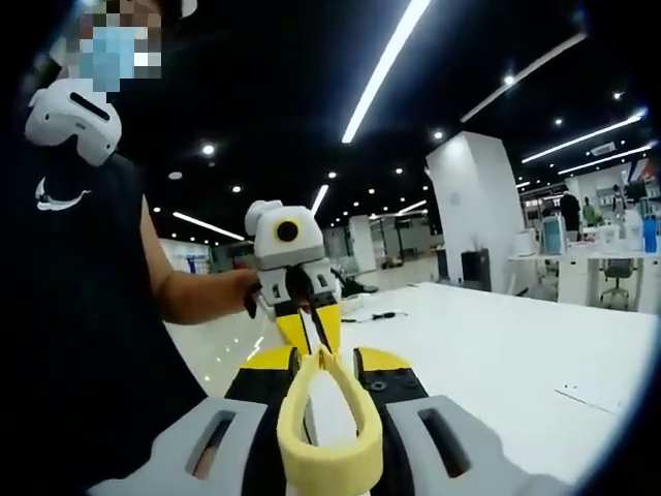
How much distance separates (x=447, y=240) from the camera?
3.157 m

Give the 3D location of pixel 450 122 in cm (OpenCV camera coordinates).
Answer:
(182.2, -190.0, 239.1)

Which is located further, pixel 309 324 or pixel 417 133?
pixel 417 133

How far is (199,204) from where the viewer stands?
420.6cm

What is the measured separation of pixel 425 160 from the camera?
362.6 cm

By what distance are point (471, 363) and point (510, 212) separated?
117.24 inches

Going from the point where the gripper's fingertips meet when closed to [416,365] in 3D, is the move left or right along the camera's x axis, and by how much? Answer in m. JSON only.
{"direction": "right", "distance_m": 0.305}

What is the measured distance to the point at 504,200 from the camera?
90.35 inches

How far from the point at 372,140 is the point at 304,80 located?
156.4 cm

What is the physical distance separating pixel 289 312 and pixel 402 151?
149.40 inches

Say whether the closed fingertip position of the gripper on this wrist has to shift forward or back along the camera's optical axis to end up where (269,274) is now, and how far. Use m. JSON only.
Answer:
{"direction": "forward", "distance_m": 0.147}

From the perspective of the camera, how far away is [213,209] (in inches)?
183.57

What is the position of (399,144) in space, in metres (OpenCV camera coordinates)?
(1.185, -1.756, 3.095)

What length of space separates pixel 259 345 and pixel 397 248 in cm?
425.5

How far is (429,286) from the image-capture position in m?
1.718

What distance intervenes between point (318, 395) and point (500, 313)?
92.1 centimetres

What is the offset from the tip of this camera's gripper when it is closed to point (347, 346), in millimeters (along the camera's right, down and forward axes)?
(86, 372, 797)

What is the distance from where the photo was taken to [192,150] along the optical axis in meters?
2.485

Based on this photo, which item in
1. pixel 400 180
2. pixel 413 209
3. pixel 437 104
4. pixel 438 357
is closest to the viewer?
pixel 438 357

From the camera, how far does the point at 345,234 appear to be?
6208mm

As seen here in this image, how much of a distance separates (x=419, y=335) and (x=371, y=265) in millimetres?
5195

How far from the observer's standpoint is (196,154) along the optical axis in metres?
2.607

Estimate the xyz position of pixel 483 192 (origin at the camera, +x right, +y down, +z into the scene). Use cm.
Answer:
(207.2, -78.5, 224.6)

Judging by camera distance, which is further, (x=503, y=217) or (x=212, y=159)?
(x=212, y=159)

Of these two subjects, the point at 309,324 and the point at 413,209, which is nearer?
the point at 309,324

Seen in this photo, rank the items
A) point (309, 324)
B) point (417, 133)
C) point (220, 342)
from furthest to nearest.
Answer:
point (220, 342)
point (417, 133)
point (309, 324)

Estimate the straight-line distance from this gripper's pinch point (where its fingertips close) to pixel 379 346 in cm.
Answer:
84.5
